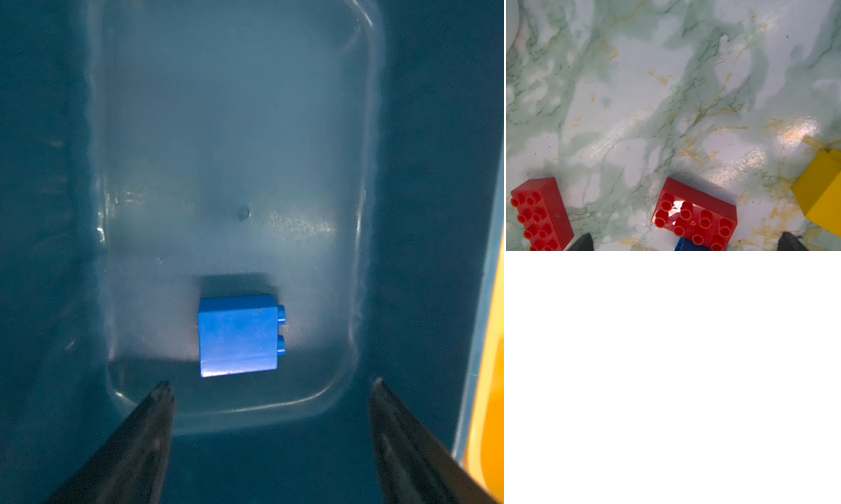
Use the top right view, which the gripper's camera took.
Measured sideways from the fingers, the position of the red brick at 694,218 is one centimetre right.
